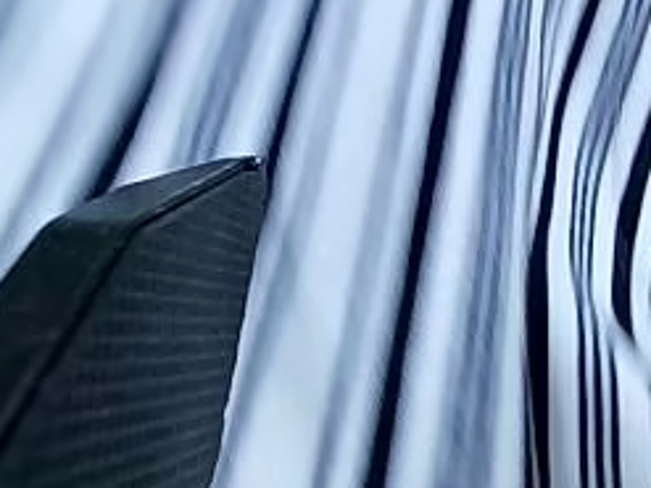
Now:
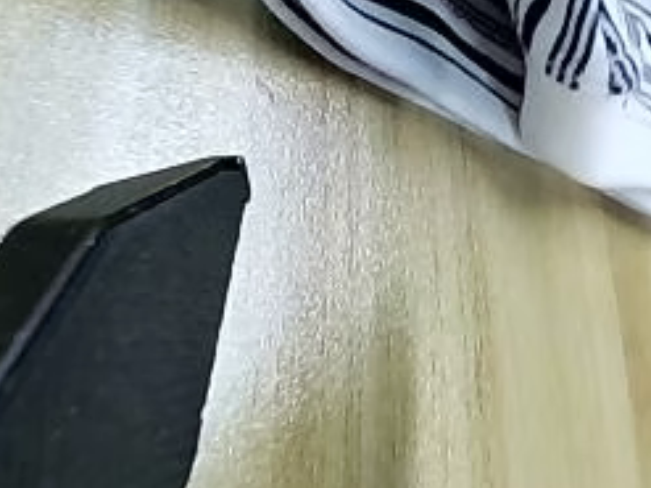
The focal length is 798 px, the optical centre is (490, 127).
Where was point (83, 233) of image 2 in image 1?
on the gripper
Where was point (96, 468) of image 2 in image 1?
on the gripper
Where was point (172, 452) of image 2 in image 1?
on the gripper
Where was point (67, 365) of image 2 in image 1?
on the gripper
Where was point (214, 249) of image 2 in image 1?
on the gripper
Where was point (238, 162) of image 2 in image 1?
on the gripper
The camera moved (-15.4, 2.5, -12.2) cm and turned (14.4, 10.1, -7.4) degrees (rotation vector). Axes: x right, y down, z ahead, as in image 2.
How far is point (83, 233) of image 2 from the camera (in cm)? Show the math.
Match in image 1: it moves with the camera, so can't triangulate
Depth by eye ≈ 7.1 cm
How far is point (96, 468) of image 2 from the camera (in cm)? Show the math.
Match in image 1: it moves with the camera, so can't triangulate
Depth by eye ≈ 6.8 cm
